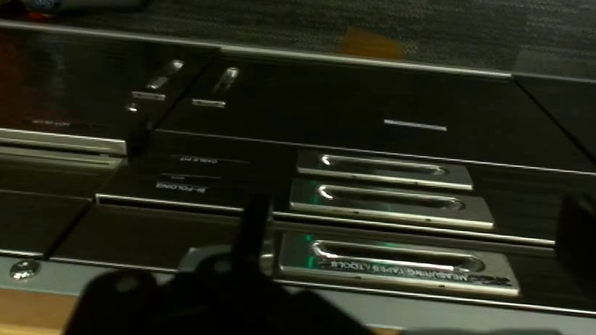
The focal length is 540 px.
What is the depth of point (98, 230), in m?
0.477
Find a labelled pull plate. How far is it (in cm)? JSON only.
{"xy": [328, 165], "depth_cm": 61.9}
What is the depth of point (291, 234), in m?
0.492
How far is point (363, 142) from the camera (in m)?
0.689
